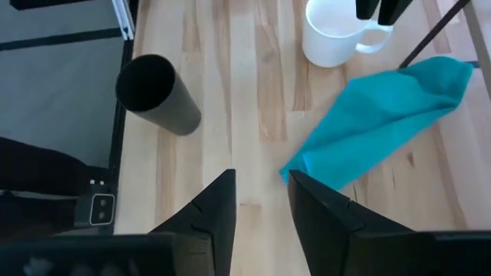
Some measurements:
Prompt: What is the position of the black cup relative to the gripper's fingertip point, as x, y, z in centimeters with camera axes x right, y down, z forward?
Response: (-14.1, -8.0, 24.5)

